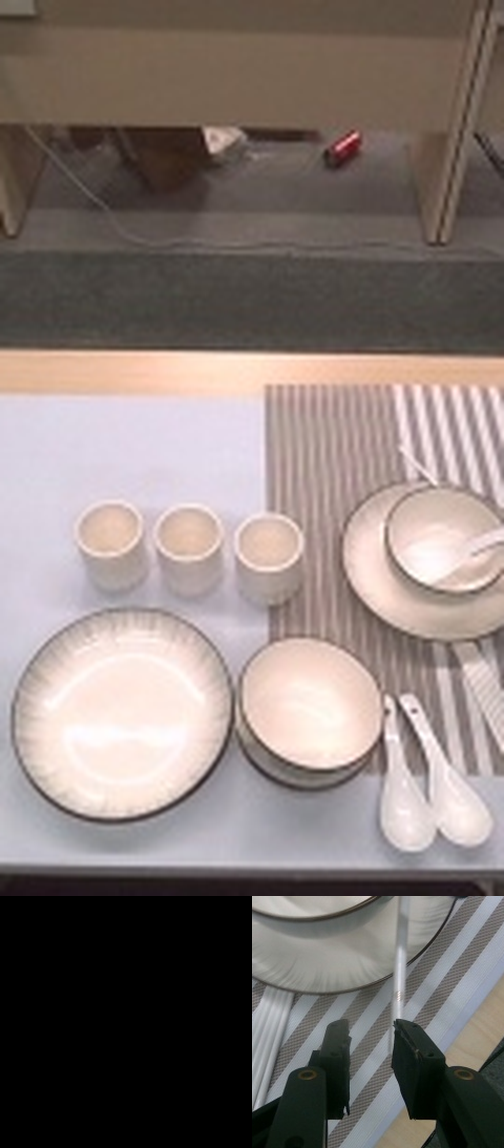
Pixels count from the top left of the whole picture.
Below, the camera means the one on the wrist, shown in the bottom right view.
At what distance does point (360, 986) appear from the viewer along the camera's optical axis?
5.56 inches

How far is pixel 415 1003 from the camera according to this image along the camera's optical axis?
181 millimetres

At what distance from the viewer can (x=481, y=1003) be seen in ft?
0.620

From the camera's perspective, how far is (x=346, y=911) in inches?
3.98

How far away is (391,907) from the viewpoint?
16.9 cm

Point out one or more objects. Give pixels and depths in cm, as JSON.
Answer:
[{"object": "thin white chopstick", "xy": [398, 975], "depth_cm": 13.8}]

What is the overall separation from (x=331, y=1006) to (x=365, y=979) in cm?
4.0

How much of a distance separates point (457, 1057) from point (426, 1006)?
2.13 inches

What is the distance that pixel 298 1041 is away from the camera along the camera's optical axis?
16.9 cm

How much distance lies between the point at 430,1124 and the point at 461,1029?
0.277 ft

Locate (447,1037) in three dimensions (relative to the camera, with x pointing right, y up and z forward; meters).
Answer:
(0.053, -0.012, 0.185)

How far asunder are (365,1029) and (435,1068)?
10.5cm

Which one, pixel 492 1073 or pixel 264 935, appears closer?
pixel 264 935

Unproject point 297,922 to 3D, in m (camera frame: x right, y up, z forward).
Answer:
(-0.036, 0.045, 0.100)

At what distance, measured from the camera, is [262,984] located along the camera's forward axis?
0.166 m

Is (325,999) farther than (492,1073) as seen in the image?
No

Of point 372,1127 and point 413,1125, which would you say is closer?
point 372,1127

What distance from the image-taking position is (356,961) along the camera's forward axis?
0.536 ft
